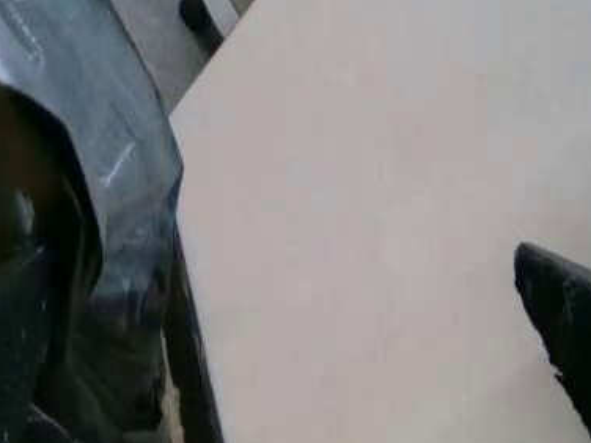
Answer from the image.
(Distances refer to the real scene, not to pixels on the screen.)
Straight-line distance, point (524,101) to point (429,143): 7 cm.
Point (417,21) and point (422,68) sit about 4 cm from each other.
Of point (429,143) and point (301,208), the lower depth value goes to point (429,143).
